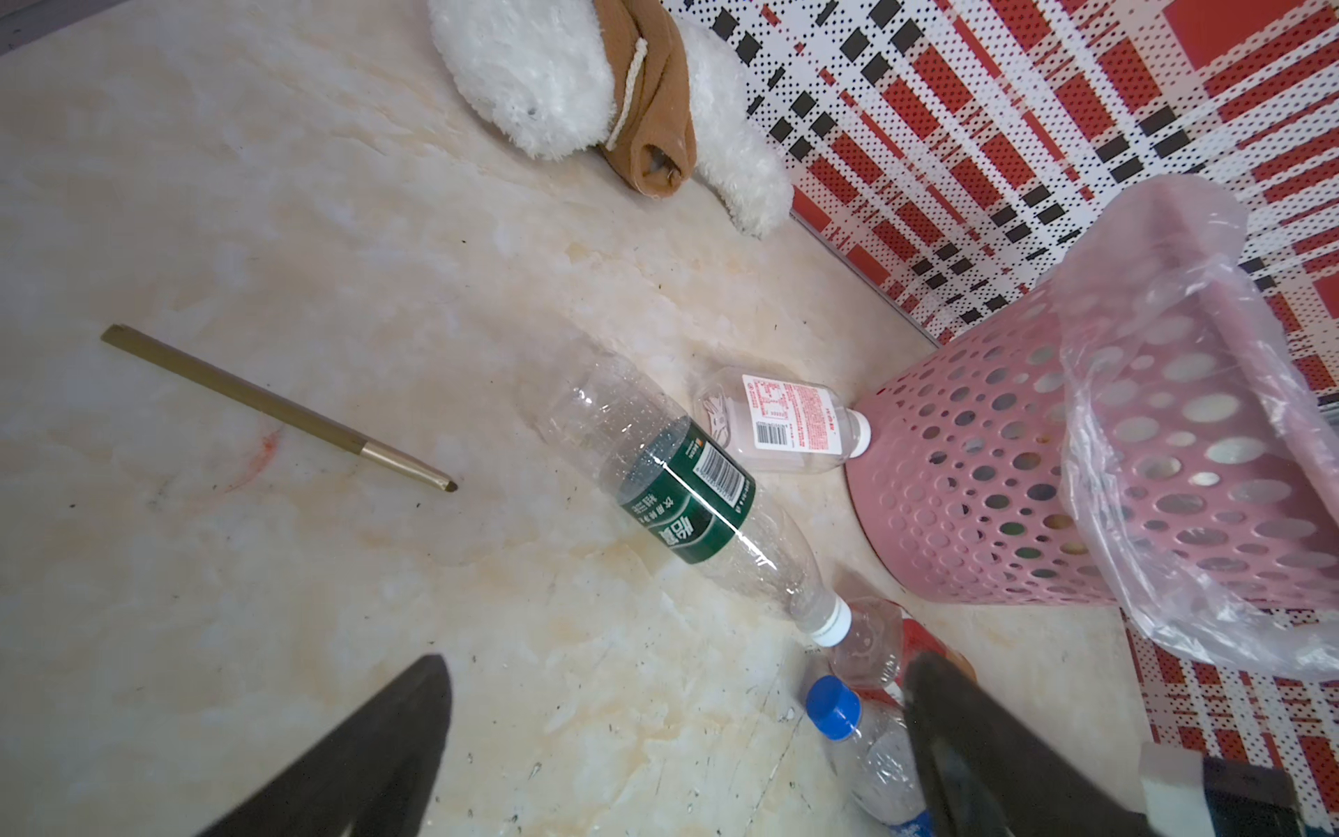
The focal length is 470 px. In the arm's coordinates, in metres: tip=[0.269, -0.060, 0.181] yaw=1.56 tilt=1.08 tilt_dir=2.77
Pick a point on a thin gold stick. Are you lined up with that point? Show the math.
Thin gold stick: pixel (132, 341)
Going straight down, the gripper lands at: (478, 686)
Error right in the image ≈ -0.160 m
Error up in the image ≈ 0.117 m
Image right, in the arm's axes = (cos(yaw), sin(yaw)) = (cos(1.56), sin(1.56)) = (0.011, 1.000)
Image up, in the arm's axes = (-sin(yaw), cos(yaw)) = (-1.000, 0.011)
Move = error right × image right + error up × image up = -0.160 × (0.011, 1.000) + 0.117 × (-1.000, 0.011) = (-0.119, -0.159) m
Target = tip + move = (0.269, -0.060) + (-0.119, -0.159) = (0.150, -0.219) m
Distance to move = √((-0.119)² + (-0.159)²) = 0.199 m
Lined up (within 0.02 m)? 0.199 ≥ 0.02, so no
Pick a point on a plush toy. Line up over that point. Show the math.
Plush toy: pixel (569, 71)
Going straight down, the gripper lands at: (478, 686)
Error right in the image ≈ -0.026 m (measured in the arm's xy plane; from this camera angle, the point appears right of the landing spot)
Error up in the image ≈ 0.307 m
Image right, in the arm's axes = (cos(yaw), sin(yaw)) = (cos(1.56), sin(1.56)) = (0.011, 1.000)
Image up, in the arm's axes = (-sin(yaw), cos(yaw)) = (-1.000, 0.011)
Move = error right × image right + error up × image up = -0.026 × (0.011, 1.000) + 0.307 × (-1.000, 0.011) = (-0.307, -0.023) m
Target = tip + move = (0.269, -0.060) + (-0.307, -0.023) = (-0.038, -0.083) m
Distance to move = √((-0.307)² + (-0.023)²) = 0.308 m
Lined up already (within 0.02 m)? 0.308 ≥ 0.02, so no
